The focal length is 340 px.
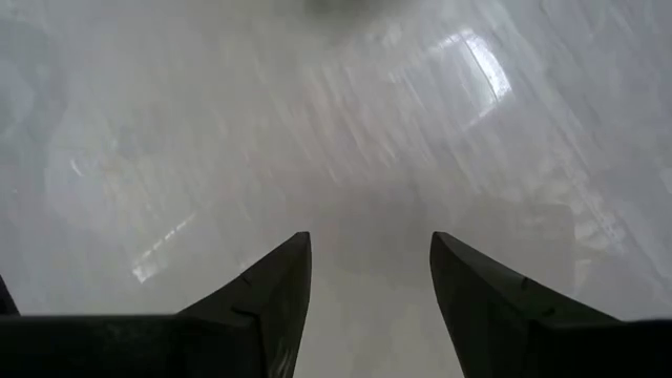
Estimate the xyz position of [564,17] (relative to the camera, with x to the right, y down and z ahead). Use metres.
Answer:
(0.080, -0.062, 0.120)

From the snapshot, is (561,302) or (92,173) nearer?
(561,302)

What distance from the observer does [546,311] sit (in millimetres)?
61

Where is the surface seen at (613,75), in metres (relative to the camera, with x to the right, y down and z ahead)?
(0.096, -0.040, 0.118)

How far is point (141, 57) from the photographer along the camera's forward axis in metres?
0.162

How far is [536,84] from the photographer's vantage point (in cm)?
12.4

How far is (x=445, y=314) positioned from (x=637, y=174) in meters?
0.088

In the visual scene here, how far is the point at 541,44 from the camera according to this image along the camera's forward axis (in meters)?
0.123

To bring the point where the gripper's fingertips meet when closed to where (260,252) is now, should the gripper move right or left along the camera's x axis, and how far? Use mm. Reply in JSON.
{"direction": "left", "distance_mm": 45}

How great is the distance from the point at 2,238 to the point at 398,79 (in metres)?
0.229

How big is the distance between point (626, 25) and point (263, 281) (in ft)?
0.474

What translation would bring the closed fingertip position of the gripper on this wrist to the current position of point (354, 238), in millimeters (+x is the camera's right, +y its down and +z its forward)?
(-4, 1, 34)

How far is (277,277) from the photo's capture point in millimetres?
73

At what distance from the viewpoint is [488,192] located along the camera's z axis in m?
0.130

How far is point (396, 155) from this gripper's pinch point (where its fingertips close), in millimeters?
45

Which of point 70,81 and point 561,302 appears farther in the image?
point 70,81

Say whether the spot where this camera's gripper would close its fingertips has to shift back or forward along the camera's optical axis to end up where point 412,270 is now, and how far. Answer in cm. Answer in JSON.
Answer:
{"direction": "forward", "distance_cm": 2.9}

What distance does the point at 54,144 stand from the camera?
0.177m

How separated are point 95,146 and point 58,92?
3.6 centimetres

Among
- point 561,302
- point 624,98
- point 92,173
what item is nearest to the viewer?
point 561,302

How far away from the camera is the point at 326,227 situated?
0.145 meters

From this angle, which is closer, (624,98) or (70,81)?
(624,98)

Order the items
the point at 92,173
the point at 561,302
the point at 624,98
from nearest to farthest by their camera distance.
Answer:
the point at 561,302, the point at 624,98, the point at 92,173

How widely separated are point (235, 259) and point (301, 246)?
0.076 meters

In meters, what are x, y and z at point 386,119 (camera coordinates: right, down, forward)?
(0.019, -0.029, 0.137)

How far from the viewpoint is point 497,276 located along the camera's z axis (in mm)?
75

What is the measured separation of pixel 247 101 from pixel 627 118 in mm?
145
